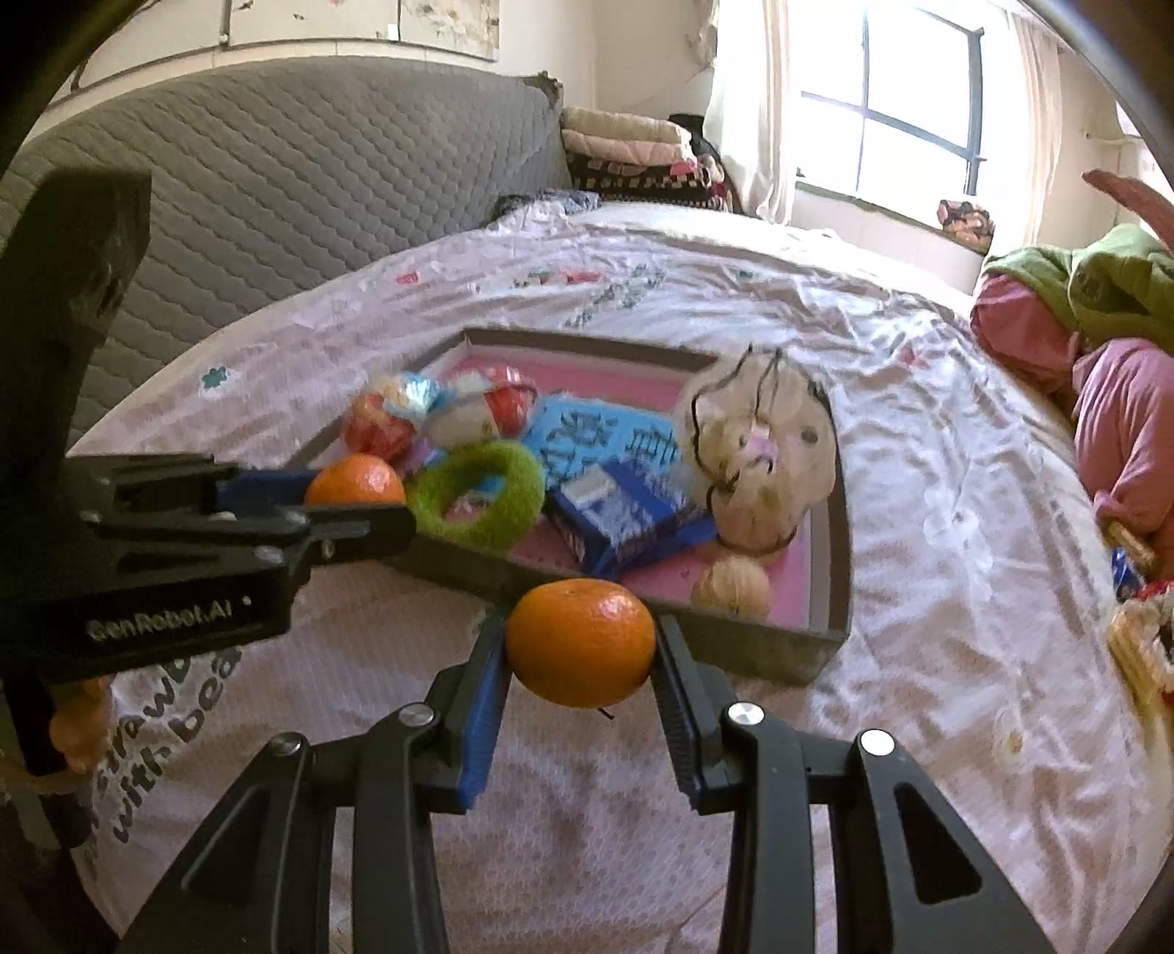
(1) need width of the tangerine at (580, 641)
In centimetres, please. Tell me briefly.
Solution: The real width of the tangerine at (580, 641) is roughly 3.6 cm.
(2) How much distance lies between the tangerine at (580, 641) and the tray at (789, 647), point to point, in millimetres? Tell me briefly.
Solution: Going straight from the tangerine at (580, 641) to the tray at (789, 647) covers 96 mm.
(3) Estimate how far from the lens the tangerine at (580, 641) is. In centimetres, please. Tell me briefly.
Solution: The distance from the camera to the tangerine at (580, 641) is 9.9 cm.
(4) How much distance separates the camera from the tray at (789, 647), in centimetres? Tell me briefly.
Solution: The estimated depth of the tray at (789, 647) from the camera is 15.1 cm.
